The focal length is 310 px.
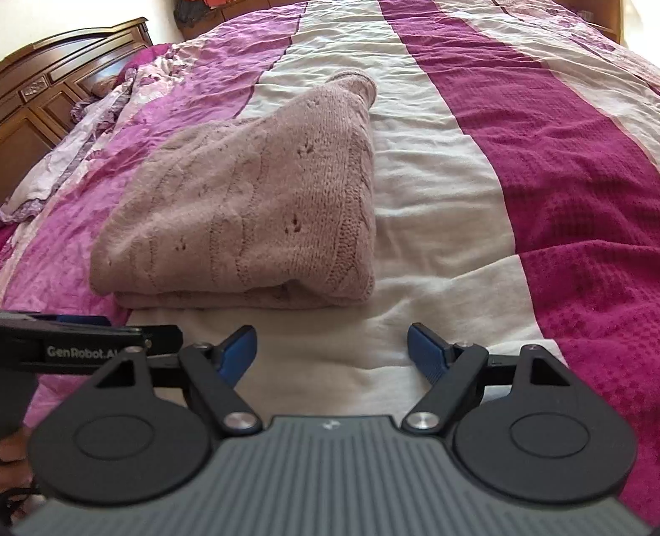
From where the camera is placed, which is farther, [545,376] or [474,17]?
[474,17]

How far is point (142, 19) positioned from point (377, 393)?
2459mm

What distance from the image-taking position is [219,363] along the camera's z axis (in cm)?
9.3

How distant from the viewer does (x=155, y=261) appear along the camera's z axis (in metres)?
0.178

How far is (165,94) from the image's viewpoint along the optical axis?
761 mm

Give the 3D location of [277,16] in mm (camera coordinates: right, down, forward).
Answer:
(-217, -1013, 950)

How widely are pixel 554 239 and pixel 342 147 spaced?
0.446 ft

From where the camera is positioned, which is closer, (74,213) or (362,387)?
(362,387)

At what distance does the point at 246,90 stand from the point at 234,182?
0.408 m

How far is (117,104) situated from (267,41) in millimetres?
565

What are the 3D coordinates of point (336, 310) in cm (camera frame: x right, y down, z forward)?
(0.4, 2.4, 17.2)

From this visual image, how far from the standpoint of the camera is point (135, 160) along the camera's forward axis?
16.63 inches

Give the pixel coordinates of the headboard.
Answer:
(43, 93)

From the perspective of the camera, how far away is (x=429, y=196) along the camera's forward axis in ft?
0.624

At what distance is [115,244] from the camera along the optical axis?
0.193m

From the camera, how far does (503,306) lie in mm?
143

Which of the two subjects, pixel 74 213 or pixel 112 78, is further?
pixel 112 78

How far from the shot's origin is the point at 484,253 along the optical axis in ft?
0.535
